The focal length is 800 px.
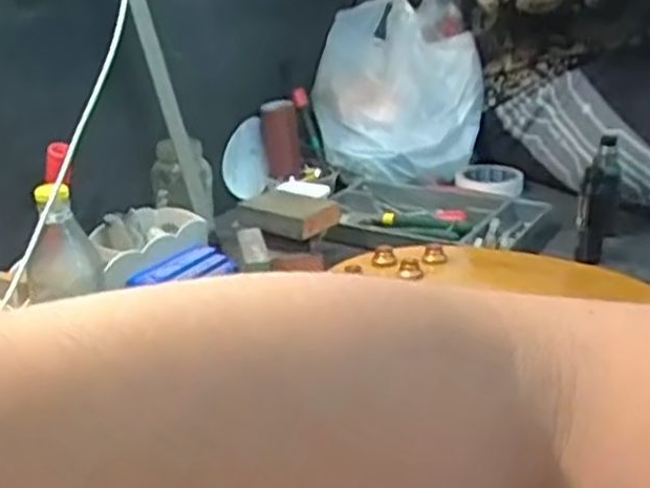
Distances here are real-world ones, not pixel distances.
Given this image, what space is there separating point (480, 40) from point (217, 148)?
0.40 meters

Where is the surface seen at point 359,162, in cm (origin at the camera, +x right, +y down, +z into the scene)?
(4.9, -11.8, 115.2)

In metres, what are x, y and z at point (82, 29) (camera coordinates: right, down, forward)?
(-0.251, -0.221, 0.819)

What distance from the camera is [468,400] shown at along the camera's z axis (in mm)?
201

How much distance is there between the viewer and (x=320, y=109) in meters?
1.22

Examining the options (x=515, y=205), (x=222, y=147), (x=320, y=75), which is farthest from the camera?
(x=320, y=75)

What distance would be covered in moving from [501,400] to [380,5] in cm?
115.0

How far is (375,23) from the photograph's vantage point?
4.233ft

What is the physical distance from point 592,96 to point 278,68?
0.42 meters

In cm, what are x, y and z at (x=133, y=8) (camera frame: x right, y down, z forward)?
(-21.3, -26.2, 88.3)

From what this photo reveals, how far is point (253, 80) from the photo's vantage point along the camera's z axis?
1113 millimetres

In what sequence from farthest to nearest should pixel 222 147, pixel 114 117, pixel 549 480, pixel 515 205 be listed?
pixel 222 147 → pixel 515 205 → pixel 114 117 → pixel 549 480

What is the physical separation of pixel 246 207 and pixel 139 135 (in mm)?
155

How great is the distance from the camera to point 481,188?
1.13 meters

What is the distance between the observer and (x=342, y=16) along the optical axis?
125.6 centimetres

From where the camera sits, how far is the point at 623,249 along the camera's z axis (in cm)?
96.8

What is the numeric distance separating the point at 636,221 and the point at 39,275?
2.319 ft

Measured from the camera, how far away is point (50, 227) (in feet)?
2.23

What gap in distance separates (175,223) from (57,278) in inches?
9.83

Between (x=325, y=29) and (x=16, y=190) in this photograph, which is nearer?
(x=16, y=190)

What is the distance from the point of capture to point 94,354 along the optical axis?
0.506ft

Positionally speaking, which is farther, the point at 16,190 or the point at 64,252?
the point at 16,190

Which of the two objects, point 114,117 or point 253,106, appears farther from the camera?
point 253,106
